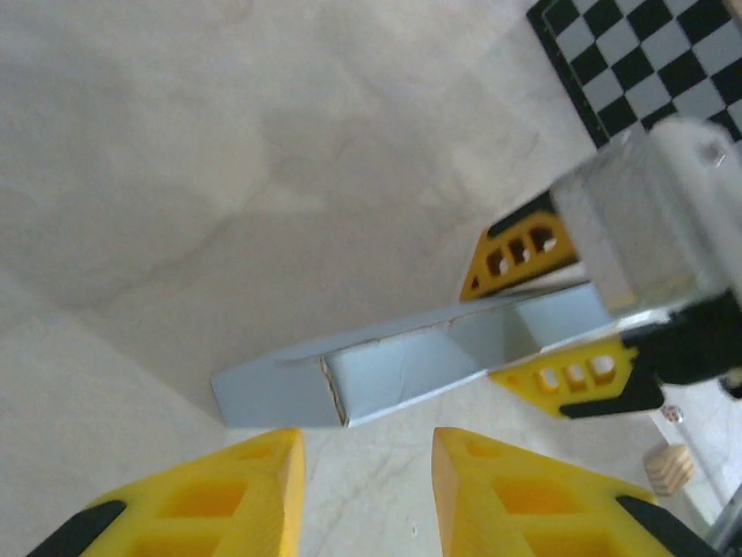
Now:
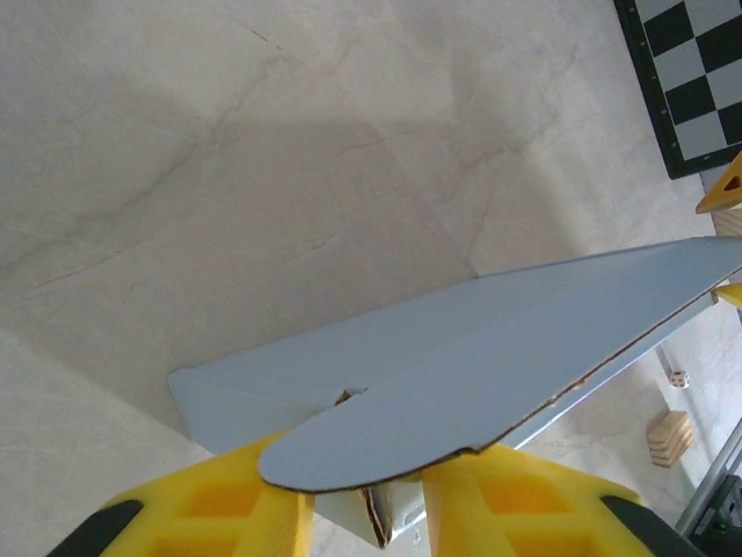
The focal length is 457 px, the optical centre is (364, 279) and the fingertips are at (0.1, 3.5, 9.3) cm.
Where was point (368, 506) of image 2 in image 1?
[329, 384]
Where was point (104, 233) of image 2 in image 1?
[170, 277]
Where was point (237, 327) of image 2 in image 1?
[260, 344]
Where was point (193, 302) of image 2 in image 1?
[229, 325]
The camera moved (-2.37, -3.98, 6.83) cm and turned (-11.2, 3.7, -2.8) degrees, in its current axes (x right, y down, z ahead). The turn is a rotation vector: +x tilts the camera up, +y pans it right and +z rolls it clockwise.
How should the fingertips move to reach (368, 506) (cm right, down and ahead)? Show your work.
Match in image 1: (329, 384)
Lens distortion: small
With the camera's turn undone = (329, 384) rotated by (11.2, -3.7, 2.8) degrees = (297, 291)
Parallax in y = 291 − 506 = -215 px
Pixels from centre = 291 − 279 = 12 px
Depth = (focal length × move down − pixels from centre × move ahead) / parallax = (457 × (-3.98) − 12 × 6.83) / (-215) = (-1818.86 − 81.96) / (-215) = -1900.82 / (-215) = 8.8 cm
Right of the camera = (x − centre x) × depth / focal length = (368 − 364) × 8.8 / 457 = 0.1 cm
Down from the camera = (y − centre y) × depth / focal length = (506 − 279) × 8.8 / 457 = 4.4 cm
Offset = (right, down, depth) − fingertips = (0.1, 4.4, 8.8) − (0.1, 3.5, 9.3) = (0.0, 0.9, -0.5) cm
Between the fingers? yes
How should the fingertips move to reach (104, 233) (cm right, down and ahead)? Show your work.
Match in image 1: (170, 277)
Lens distortion: small
With the camera's turn undone = (170, 277) rotated by (11.2, -3.7, 2.8) degrees = (132, 174)
Parallax in y = 174 − 233 = -59 px
Pixels from centre = 174 − 279 = -105 px
Depth = (focal length × move down − pixels from centre × move ahead) / parallax = (457 × (-3.98) − (-105) × 6.83) / (-59) = (-1818.86 − (-717.15)) / (-59) = -1101.71 / (-59) = 18.7 cm
Right of the camera = (x − centre x) × depth / focal length = (104 − 364) × 18.7 / 457 = -10.6 cm
Down from the camera = (y − centre y) × depth / focal length = (233 − 279) × 18.7 / 457 = -1.9 cm
Offset = (right, down, depth) − fingertips = (-10.6, -1.9, 18.7) − (0.1, 3.5, 9.3) = (-10.7, -5.4, 9.4) cm
Between the fingers? no
